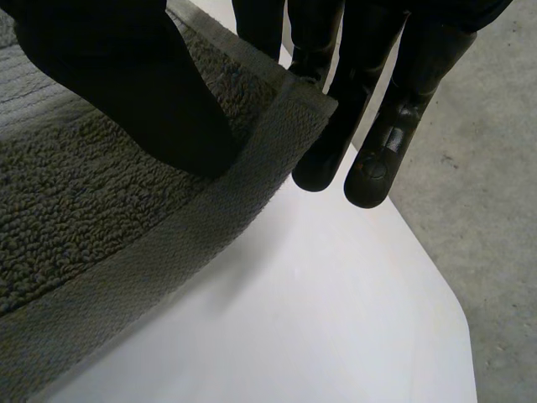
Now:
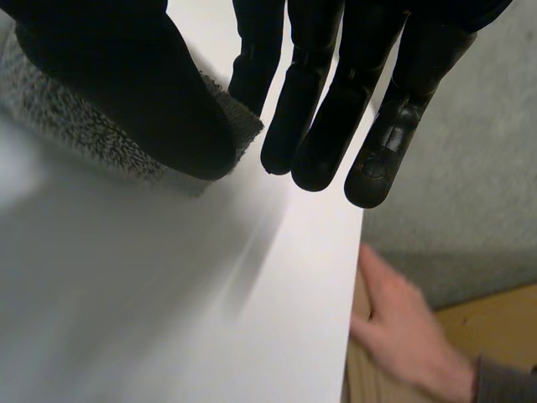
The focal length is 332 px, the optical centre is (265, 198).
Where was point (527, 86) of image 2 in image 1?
out of view
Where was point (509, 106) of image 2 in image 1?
out of view
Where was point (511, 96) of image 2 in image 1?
out of view
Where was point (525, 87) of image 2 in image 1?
out of view
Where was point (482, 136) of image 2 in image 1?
out of view
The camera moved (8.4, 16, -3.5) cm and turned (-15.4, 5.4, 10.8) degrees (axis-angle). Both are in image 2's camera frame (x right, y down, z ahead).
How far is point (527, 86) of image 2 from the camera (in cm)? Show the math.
In image 1: out of view, so can't triangulate
Estimated depth ≈ 55.8 cm
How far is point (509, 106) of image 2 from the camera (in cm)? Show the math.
In image 1: out of view, so can't triangulate
Estimated depth ≈ 58.3 cm
